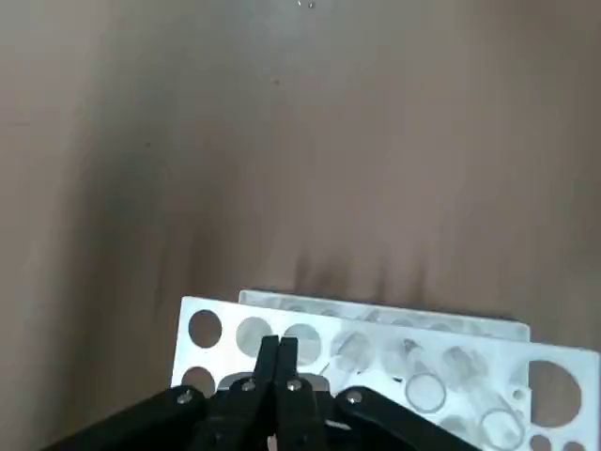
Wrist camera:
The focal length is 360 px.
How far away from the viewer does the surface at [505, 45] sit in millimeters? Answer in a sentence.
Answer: It's about 287 mm away.
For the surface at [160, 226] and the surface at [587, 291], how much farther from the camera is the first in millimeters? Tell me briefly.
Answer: About 92 mm.
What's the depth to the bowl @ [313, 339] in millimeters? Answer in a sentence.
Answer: This photo doesn't show any bowl.
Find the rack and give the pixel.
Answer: [376, 328]
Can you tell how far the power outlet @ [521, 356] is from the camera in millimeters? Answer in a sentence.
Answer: I can't spot any power outlet.
